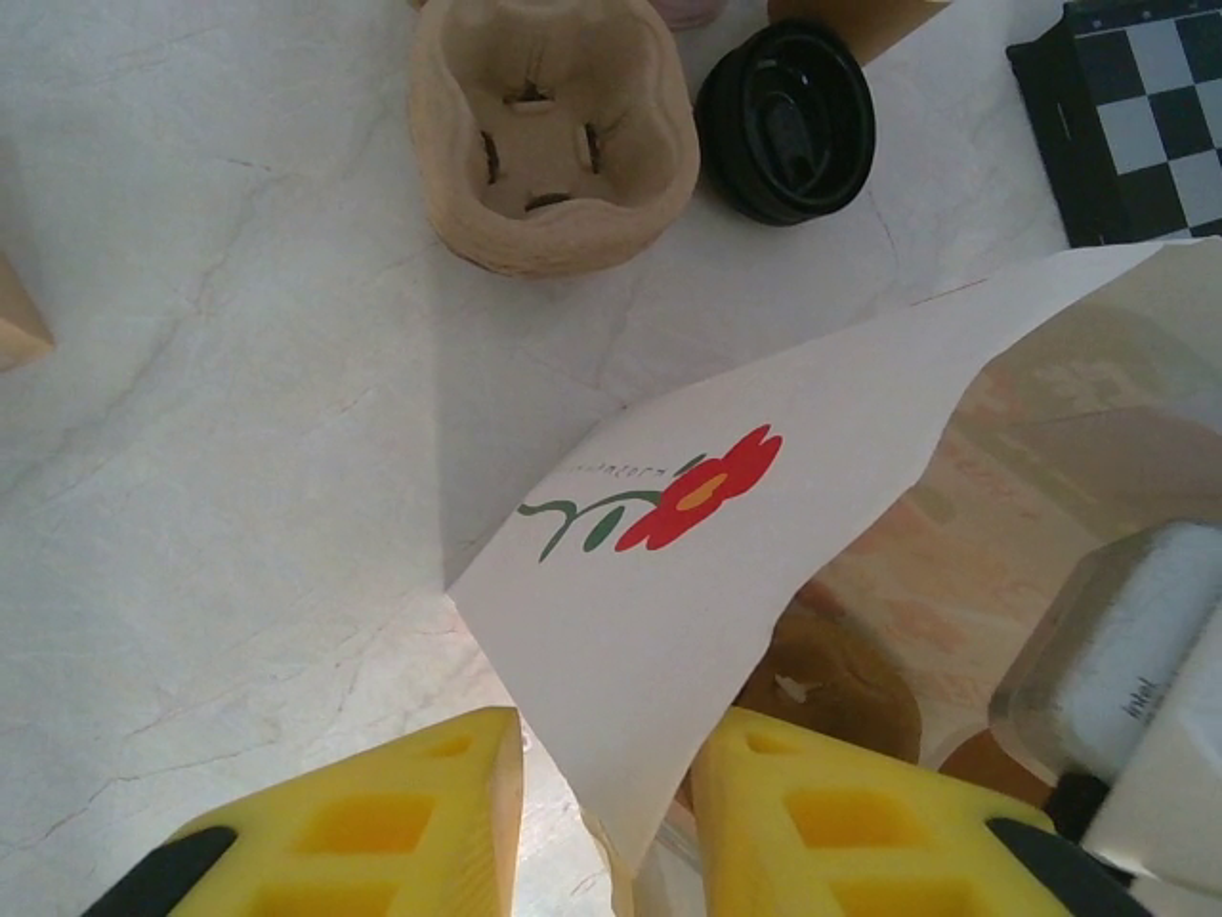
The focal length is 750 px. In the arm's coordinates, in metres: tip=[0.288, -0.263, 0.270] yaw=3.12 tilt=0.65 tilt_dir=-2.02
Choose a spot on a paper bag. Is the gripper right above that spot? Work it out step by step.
Paper bag: pixel (621, 602)
Going straight down, the gripper lands at: (606, 744)
Offset right in the image ≈ 0.016 m
Offset up in the image ≈ 0.015 m
Image right, in the arm's axes = (cos(yaw), sin(yaw)) = (cos(3.12), sin(3.12)) = (-1.000, 0.022)
Image up, in the arm's axes = (-sin(yaw), cos(yaw)) = (-0.022, -1.000)
Move = offset right · image right + offset up · image up = 0.016 · (-1.000, 0.022) + 0.015 · (-0.022, -1.000) = (-0.016, -0.015) m
Target = tip + move = (0.288, -0.263) + (-0.016, -0.015) = (0.272, -0.278) m
Length of the move = √((-0.016)² + (-0.015)²) = 0.022 m
Lined up (within 0.02 m)? 0.022 ≥ 0.02, so no
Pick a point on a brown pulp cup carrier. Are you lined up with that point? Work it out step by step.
Brown pulp cup carrier: pixel (554, 128)
Going straight down, the gripper lands at: (606, 744)
Offset right in the image ≈ 0.043 m (measured parallel to the ground, though from here the point appears left of the landing spot)
Offset up in the image ≈ 0.205 m
Image right, in the arm's axes = (cos(yaw), sin(yaw)) = (cos(3.12), sin(3.12)) = (-1.000, 0.022)
Image up, in the arm's axes = (-sin(yaw), cos(yaw)) = (-0.022, -1.000)
Move = offset right · image right + offset up · image up = 0.043 · (-1.000, 0.022) + 0.205 · (-0.022, -1.000) = (-0.048, -0.204) m
Target = tip + move = (0.288, -0.263) + (-0.048, -0.204) = (0.240, -0.467) m
Length of the move = √((-0.048)² + (-0.204)²) = 0.210 m
Lined up (within 0.02 m)? 0.210 ≥ 0.02, so no
